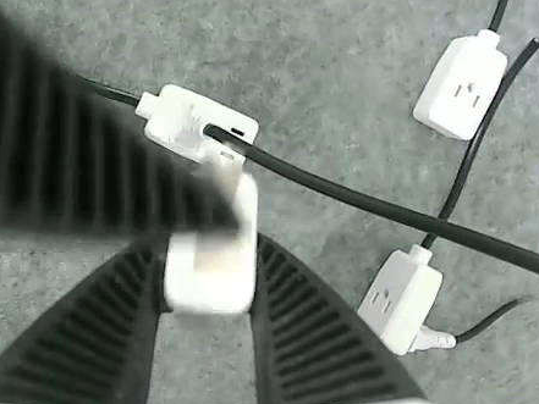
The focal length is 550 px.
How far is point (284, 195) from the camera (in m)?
0.292
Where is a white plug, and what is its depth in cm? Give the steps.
Position in the image: (467, 76)
Endpoints: (438, 131), (491, 31)
Size in pixels = √((491 - 438)² + (131 - 31)²) = 113 px
Real size ≈ 5.9 cm
Distance = focal length × real size / size in pixels = 550 × 5.9 / 113 = 28.7 cm
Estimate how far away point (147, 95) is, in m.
0.263
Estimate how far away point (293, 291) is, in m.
0.109
